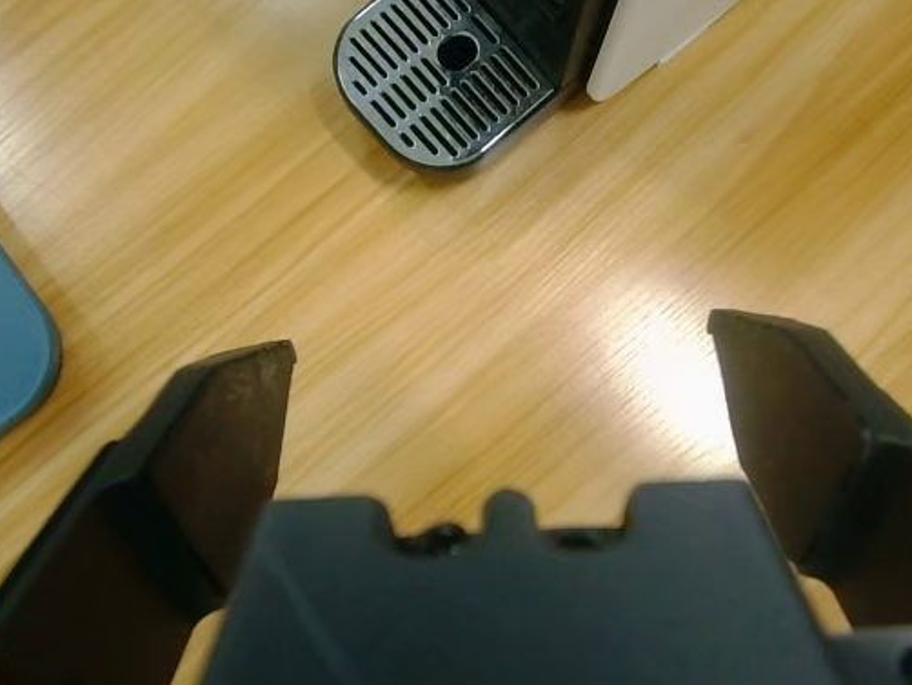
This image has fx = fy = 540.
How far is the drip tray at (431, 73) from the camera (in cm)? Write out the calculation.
True size ~ 8.5 cm
Opposite edges: (372, 4), (495, 145)
Size in pixels = sqrt((495 - 372)**2 + (145 - 4)**2) = 187 px
Distance = focal length * true size / size in pixels = 540 * 8.5 / 187 = 24.5 cm
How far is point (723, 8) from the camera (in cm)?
26.9
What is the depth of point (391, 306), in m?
0.258
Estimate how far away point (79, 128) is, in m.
0.252
